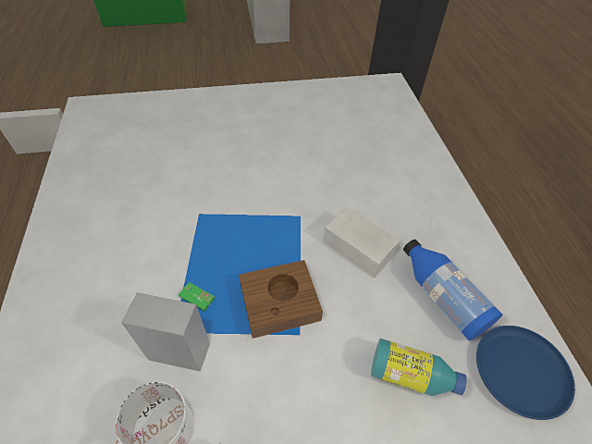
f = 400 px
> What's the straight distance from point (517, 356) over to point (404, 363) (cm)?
20.5
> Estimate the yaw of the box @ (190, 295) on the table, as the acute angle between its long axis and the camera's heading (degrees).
62
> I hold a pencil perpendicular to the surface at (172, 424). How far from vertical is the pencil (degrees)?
0
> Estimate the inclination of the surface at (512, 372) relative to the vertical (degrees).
90
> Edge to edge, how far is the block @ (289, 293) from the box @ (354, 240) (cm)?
7.2
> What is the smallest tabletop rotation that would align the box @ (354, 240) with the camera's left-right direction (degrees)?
41
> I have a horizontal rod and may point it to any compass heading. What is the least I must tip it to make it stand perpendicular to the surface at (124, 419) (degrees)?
1
